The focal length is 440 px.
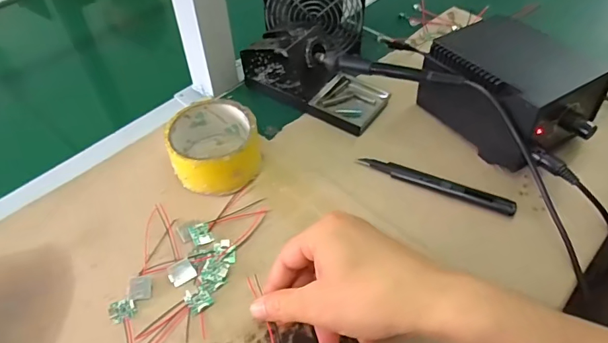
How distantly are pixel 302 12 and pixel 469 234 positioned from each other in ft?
1.023

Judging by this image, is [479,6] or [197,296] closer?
[197,296]

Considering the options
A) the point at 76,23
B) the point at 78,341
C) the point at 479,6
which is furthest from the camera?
the point at 479,6

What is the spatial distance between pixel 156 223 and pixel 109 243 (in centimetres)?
4.6

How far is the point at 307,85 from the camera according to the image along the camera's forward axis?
48.3cm

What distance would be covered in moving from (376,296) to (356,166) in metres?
0.193

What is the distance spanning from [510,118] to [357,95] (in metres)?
0.172

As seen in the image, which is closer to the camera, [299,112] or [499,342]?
[499,342]

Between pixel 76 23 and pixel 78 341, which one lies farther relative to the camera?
pixel 76 23

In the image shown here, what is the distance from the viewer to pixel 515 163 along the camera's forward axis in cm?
41.5

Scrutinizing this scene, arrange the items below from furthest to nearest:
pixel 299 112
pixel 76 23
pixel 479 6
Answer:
pixel 479 6 → pixel 76 23 → pixel 299 112

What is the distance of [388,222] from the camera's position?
406 mm

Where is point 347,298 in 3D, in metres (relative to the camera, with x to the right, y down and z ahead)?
(0.027, 0.078, 0.269)

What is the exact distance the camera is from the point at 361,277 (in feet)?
0.882

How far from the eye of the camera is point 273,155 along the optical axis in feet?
1.493

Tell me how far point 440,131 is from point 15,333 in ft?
1.406

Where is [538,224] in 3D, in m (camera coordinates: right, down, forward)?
(0.212, 0.048, 0.398)

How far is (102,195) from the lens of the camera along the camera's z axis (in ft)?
1.376

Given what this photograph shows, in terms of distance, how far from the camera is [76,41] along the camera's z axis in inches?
32.40

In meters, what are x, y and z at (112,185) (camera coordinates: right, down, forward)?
(-0.186, 0.014, 0.426)

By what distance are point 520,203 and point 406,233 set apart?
0.369 ft

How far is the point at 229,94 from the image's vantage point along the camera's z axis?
52.8cm

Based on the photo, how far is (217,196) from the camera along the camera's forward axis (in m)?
0.418
